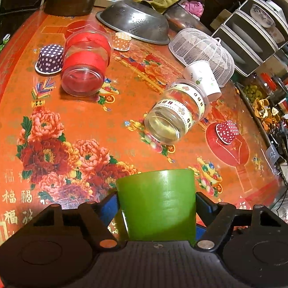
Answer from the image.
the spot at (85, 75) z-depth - 17.0 centimetres
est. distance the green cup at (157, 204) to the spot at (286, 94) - 73.4 centimetres
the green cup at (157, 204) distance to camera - 10.8 centimetres
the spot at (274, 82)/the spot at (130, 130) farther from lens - the spot at (274, 82)
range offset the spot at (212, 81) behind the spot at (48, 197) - 16.1 centimetres
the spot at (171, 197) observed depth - 10.9 centimetres
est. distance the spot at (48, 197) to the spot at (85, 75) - 13.7 centimetres
